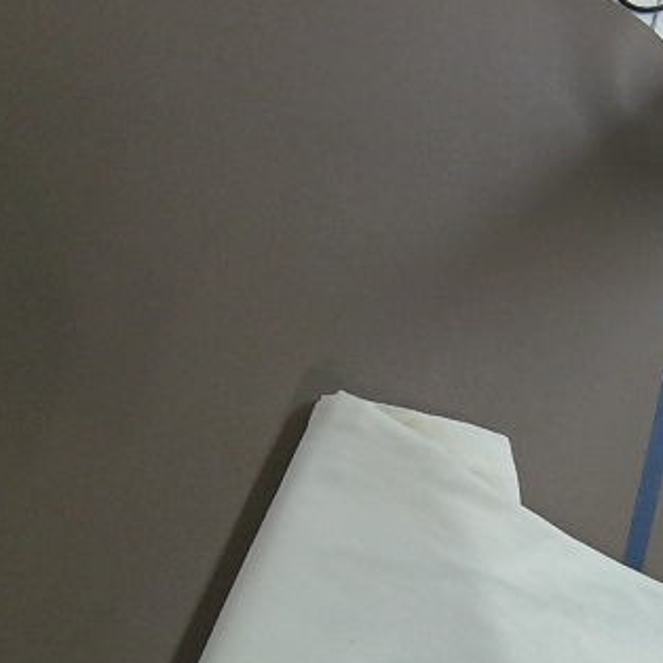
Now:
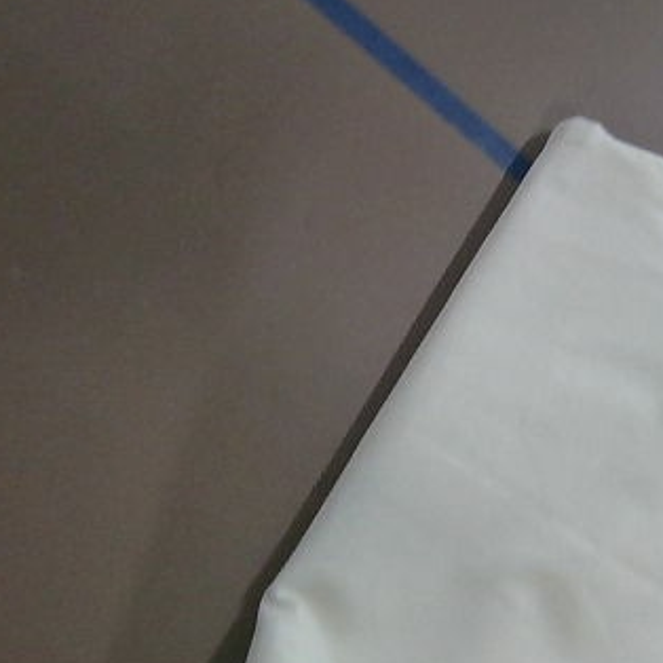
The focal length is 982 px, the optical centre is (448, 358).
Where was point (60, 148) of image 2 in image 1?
out of view
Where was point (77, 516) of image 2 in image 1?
out of view
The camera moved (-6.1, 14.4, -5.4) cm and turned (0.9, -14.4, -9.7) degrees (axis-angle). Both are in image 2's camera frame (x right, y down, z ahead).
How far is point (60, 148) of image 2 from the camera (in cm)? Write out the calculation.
In image 1: out of view, so can't triangulate
Depth ≈ 28.3 cm
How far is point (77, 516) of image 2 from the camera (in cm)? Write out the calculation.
In image 1: out of view, so can't triangulate
Depth ≈ 26.6 cm
